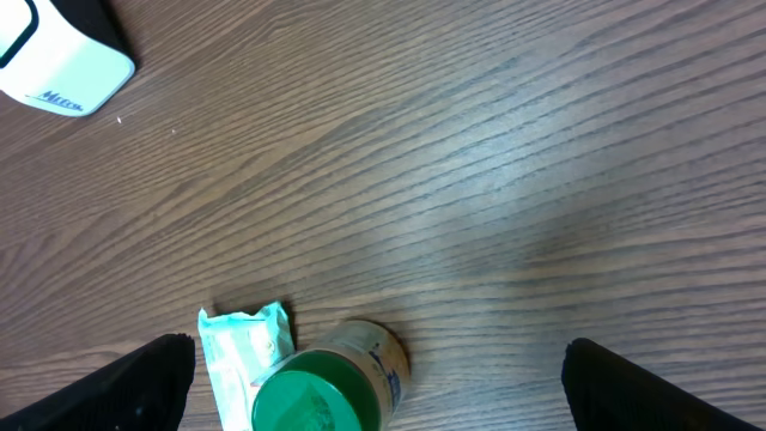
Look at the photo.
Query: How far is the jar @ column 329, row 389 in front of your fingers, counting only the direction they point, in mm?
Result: approx. 64 millimeters
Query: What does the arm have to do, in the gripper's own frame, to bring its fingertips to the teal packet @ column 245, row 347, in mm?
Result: 95 millimeters to the left, 129 millimeters down, 137 millimeters forward
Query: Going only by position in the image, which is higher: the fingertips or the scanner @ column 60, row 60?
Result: the scanner @ column 60, row 60
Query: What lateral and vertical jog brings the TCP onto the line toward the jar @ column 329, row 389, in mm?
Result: 25 millimeters to the left, 85 millimeters down
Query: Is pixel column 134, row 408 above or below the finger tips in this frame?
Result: below
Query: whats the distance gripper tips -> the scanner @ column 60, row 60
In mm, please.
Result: approx. 343 millimeters
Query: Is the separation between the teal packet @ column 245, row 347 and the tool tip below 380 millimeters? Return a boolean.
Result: true
